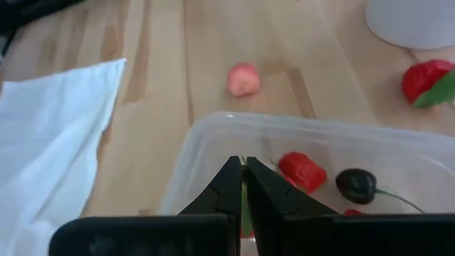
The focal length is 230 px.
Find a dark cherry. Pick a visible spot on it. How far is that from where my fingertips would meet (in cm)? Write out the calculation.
Where the fingertips would meet: pixel (248, 167), depth ≈ 10.9 cm
Dark cherry: pixel (356, 180), depth ≈ 15.3 cm
Ahead = object depth - fingertip depth = 15.3 - 10.9 = 4.4 cm
Right of the fingertips ≈ 7.6 cm
Down from the fingertips ≈ 1.7 cm
Total distance = sqrt(ahead^2 + right^2 + down^2) = sqrt(4.4^2 + 7.6^2 + 1.7^2) = 8.9 cm
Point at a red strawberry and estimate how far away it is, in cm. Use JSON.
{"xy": [297, 166], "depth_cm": 15.9}
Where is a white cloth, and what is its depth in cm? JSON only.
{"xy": [57, 106], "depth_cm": 31.7}
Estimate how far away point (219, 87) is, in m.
0.25
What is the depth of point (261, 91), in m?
0.23
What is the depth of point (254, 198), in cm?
8.9
